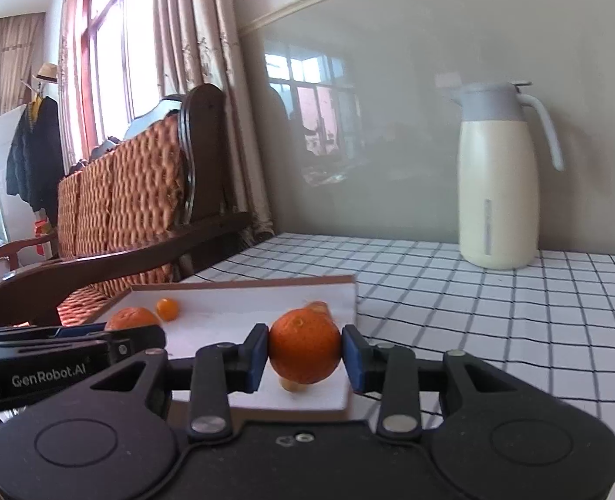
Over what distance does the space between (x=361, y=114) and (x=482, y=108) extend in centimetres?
28.8

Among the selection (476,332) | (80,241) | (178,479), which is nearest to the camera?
(178,479)

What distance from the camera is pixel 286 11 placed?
0.619 meters

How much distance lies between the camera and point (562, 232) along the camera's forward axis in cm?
44.2

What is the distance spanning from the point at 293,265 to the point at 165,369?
48.6 centimetres

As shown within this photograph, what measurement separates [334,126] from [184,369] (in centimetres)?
65.4

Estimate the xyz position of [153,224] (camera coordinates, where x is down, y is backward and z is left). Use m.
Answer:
(-0.066, -0.755, 0.389)

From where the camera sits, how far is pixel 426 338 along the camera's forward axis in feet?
1.011

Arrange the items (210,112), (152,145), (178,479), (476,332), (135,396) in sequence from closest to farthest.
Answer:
(178,479) < (135,396) < (476,332) < (210,112) < (152,145)

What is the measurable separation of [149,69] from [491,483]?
5.047 ft

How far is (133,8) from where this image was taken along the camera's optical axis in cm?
109.5

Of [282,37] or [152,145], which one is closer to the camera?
[282,37]

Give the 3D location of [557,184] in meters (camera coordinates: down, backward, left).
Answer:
(-0.115, -0.428, -0.429)

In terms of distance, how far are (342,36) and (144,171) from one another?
0.612 m

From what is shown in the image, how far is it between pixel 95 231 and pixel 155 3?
33.62 inches

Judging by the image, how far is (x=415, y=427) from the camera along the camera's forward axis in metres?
0.054

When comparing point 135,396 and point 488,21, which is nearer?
point 135,396

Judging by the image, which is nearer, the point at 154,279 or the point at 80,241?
the point at 154,279

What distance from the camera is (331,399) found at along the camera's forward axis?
0.245 metres

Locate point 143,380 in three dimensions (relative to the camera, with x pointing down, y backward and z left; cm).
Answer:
(3.2, -6.9, 4.1)

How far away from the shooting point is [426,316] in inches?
13.63

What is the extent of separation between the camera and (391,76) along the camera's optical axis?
0.550 metres

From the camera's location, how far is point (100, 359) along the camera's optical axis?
0.110 metres
